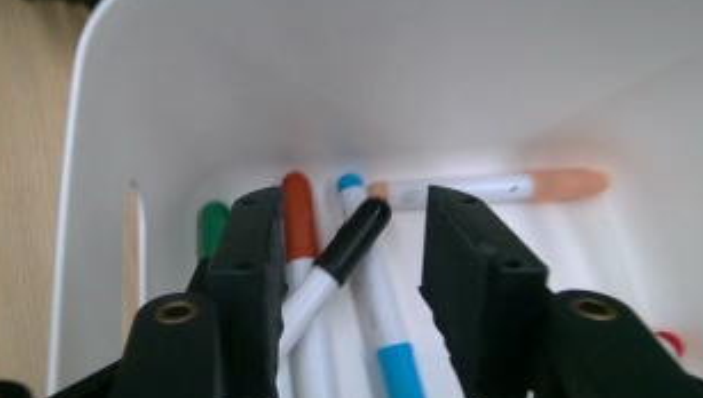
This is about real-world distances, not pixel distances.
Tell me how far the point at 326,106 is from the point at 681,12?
0.136 m

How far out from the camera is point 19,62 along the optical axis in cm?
27.1

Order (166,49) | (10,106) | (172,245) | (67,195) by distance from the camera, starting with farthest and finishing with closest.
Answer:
(10,106) → (172,245) → (166,49) → (67,195)

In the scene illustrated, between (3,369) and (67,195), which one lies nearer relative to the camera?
(67,195)

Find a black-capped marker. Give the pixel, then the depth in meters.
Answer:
[333,266], 0.230 meters

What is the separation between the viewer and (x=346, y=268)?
23.4 centimetres

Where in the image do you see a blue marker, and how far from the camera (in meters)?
[385,341], 0.231 meters

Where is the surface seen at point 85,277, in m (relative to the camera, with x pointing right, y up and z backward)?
(-0.061, -0.018, -0.110)

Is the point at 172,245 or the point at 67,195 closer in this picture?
the point at 67,195

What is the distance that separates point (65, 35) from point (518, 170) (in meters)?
0.275

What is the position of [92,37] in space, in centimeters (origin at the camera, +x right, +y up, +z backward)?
(-6.5, 4.1, -12.0)

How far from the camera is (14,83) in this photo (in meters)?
0.266

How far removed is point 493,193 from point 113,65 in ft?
0.661

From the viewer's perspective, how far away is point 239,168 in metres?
0.244

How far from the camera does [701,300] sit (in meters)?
0.248

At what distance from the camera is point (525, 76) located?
21.7 cm

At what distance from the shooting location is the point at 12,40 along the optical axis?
0.276 meters

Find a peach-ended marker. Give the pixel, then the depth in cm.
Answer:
[504, 186], 27.3 cm

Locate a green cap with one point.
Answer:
(214, 227)

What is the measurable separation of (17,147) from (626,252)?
1.093 feet

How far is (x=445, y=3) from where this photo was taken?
0.167 metres

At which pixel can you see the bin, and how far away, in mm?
(424, 42), 184 mm
